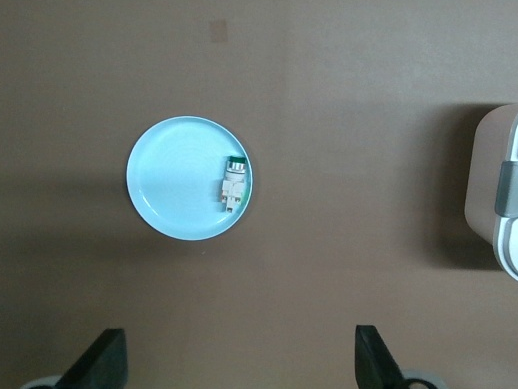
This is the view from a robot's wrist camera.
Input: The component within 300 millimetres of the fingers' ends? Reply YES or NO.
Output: NO
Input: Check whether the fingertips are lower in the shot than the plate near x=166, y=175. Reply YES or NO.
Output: YES
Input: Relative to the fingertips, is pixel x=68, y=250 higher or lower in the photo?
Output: Higher
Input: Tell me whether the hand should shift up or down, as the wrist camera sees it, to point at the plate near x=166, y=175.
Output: Up
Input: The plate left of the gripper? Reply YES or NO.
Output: YES
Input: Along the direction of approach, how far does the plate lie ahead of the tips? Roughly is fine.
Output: 421 millimetres
